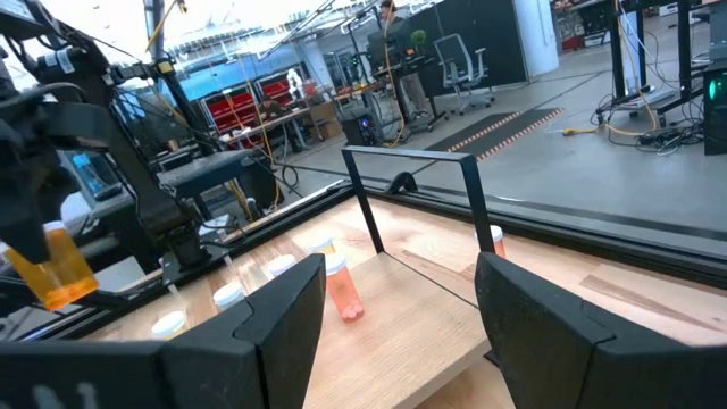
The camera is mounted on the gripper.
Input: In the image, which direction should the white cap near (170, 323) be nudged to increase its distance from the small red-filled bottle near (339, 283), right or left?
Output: left
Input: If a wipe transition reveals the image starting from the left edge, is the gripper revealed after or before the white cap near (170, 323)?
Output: after
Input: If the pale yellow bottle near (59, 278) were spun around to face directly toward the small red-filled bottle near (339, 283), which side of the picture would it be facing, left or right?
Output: right
